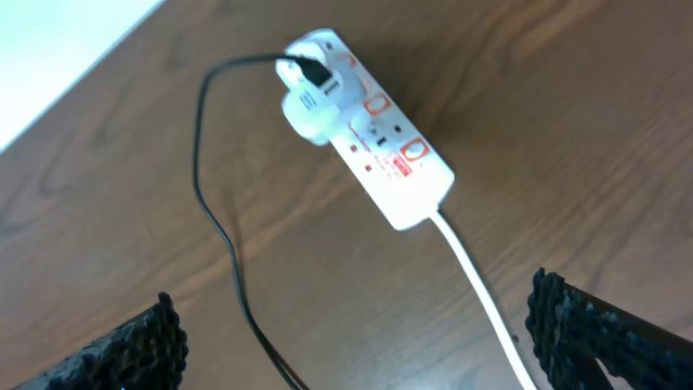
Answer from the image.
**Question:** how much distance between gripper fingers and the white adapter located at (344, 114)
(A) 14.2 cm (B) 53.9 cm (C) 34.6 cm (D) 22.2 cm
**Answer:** (D)

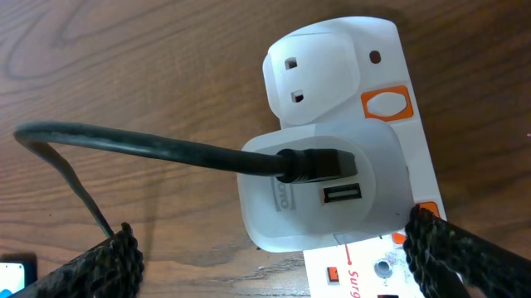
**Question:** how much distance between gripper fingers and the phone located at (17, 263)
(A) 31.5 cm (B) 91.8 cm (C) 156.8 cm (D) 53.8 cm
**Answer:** (A)

